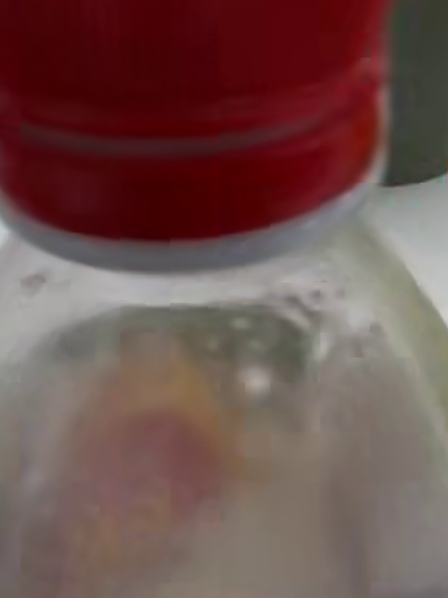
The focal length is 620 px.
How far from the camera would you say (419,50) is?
0.328 m

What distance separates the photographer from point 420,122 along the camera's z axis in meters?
0.363

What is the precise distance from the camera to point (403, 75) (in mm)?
338

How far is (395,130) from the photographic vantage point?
364 millimetres
